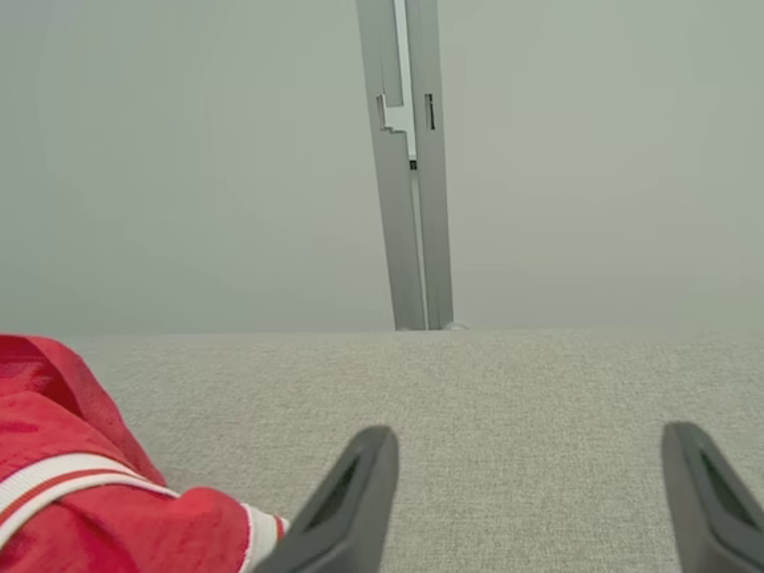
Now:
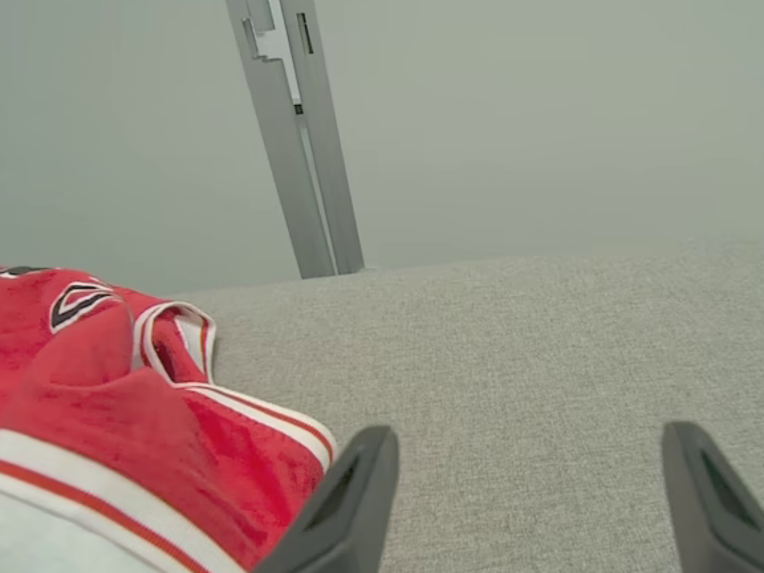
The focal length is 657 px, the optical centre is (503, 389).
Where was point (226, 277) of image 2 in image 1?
[326, 318]
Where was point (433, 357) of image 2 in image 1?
[528, 416]
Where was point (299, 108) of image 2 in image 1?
[413, 164]
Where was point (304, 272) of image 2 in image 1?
[404, 328]
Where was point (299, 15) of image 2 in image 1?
[426, 95]
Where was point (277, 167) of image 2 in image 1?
[386, 224]
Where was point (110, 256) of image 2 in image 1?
[227, 289]
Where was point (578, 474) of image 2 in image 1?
[658, 537]
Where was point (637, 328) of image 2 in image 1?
[716, 409]
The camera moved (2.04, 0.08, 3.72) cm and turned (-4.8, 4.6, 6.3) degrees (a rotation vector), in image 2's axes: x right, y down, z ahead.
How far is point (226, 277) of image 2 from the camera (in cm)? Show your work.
Same point in image 1: (326, 318)
Lens distortion: small
With the camera's turn undone = (326, 318) rotated by (4.8, -4.6, -6.3) degrees = (256, 283)
Shift in x = 256 - 226 = 30 px
Pixels from centre = 256 - 503 = -247 px
Depth = (focal length * move right - pixels from centre * move ahead) / shift = (657 * 2.04 - (-247) * 3.72) / 30 = (1340.28 - (-918.84)) / 30 = 2259.12 / 30 = 75.3 cm
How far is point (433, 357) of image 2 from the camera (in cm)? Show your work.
Same point in image 1: (528, 416)
Lens distortion: small
With the camera's turn undone = (528, 416) rotated by (4.8, -4.6, -6.3) degrees = (475, 361)
Shift in x = 475 - 433 = 42 px
Pixels from centre = 475 - 503 = -28 px
Depth = (focal length * move right - pixels from centre * move ahead) / shift = (657 * 2.04 - (-28) * 3.72) / 42 = (1340.28 - (-104.16)) / 42 = 1444.44 / 42 = 34.4 cm
